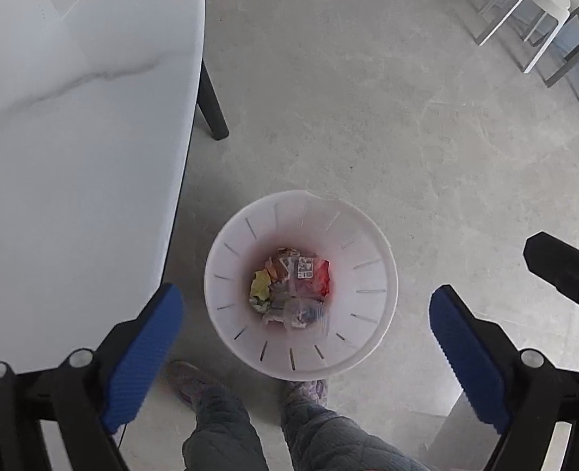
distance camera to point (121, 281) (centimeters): 20.0
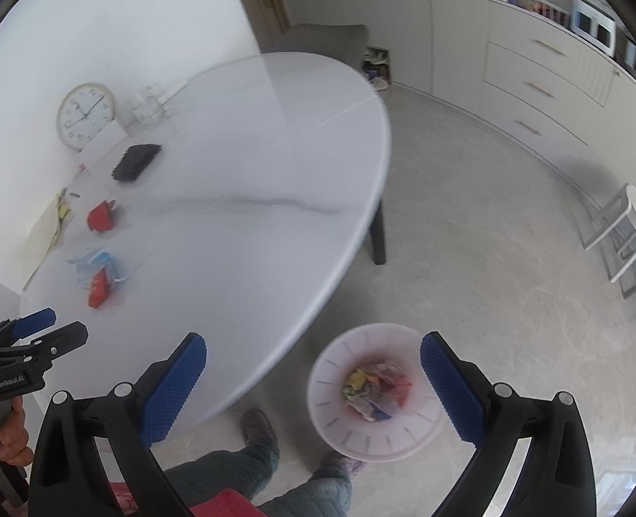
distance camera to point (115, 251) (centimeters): 36.6
